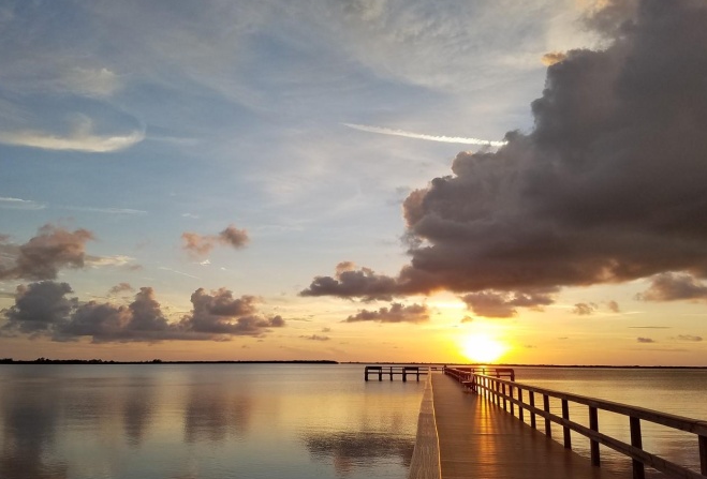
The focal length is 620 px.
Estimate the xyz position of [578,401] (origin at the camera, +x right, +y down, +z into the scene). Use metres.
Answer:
(3.48, 2.52, 9.71)

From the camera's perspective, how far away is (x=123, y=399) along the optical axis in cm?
5880

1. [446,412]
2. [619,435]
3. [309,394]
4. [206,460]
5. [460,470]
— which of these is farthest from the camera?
[309,394]

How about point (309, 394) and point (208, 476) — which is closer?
point (208, 476)

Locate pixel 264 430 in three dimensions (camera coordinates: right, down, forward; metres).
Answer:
(-4.77, 10.23, 32.81)

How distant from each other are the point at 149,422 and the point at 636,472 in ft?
111

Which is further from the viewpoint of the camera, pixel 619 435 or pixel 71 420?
pixel 71 420

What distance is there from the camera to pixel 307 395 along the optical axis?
212 ft

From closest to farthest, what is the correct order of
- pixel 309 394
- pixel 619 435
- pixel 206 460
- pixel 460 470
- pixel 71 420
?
1. pixel 460 470
2. pixel 206 460
3. pixel 619 435
4. pixel 71 420
5. pixel 309 394

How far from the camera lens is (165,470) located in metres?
21.9

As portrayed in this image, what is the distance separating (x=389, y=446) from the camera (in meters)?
27.3

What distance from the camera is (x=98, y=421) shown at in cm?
3748

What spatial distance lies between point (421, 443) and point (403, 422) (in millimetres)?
30258

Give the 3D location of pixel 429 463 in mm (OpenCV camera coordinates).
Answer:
(782, 2316, 6385)

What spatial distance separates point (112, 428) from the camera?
33771 mm

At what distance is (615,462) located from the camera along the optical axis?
21.6 meters

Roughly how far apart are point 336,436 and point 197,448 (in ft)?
23.7

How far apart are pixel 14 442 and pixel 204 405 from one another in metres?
21.9

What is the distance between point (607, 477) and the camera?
8.75 meters

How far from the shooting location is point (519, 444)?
1220 centimetres

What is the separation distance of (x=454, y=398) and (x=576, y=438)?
6021mm

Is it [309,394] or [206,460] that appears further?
[309,394]

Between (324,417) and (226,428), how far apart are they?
8959 mm
